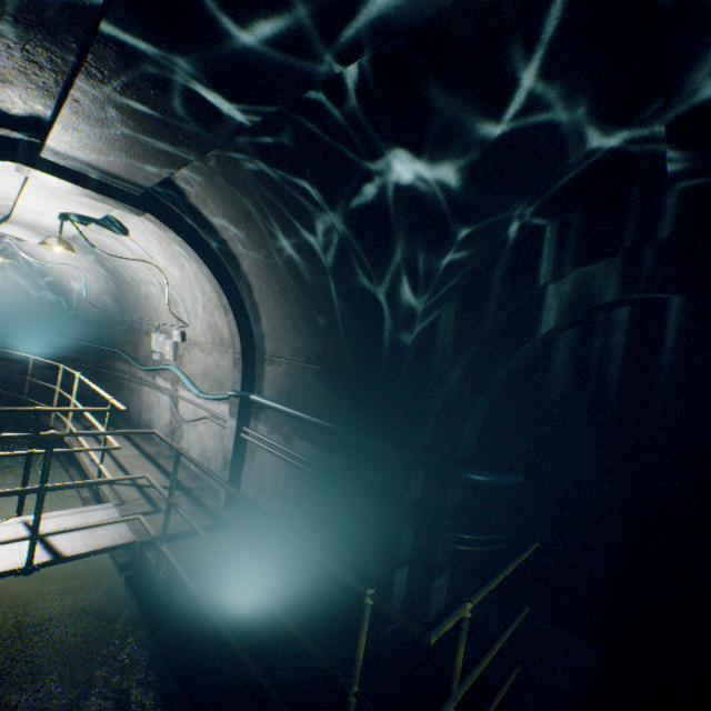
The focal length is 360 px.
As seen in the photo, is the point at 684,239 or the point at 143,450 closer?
the point at 684,239

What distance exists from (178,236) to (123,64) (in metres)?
2.45

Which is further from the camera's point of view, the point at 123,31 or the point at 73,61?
the point at 73,61

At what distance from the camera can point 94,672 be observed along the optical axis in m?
3.42

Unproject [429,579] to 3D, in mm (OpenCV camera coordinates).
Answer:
(660, 1999, 3174)

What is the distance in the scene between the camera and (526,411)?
3070 mm

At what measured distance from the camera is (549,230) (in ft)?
8.75

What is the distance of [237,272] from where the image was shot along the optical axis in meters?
4.61

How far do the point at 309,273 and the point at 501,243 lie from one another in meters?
1.86

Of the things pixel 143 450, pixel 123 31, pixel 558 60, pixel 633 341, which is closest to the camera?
pixel 558 60

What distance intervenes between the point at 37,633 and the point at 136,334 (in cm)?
638

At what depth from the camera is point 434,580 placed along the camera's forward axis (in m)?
3.14

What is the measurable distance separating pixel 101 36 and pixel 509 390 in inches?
139

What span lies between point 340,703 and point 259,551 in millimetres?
1946

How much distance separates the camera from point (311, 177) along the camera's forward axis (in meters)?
2.69

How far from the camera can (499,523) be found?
3105mm

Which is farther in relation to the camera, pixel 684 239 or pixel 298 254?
pixel 298 254

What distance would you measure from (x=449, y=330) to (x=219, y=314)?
3.91 meters

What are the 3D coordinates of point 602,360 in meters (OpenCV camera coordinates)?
(1.91, 0.04, 2.75)

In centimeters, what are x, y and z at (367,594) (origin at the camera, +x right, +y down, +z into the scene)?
(6, 122, 181)

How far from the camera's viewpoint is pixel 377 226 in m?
2.76

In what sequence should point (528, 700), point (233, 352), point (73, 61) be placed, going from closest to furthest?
1. point (73, 61)
2. point (528, 700)
3. point (233, 352)

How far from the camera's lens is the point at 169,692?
321 centimetres
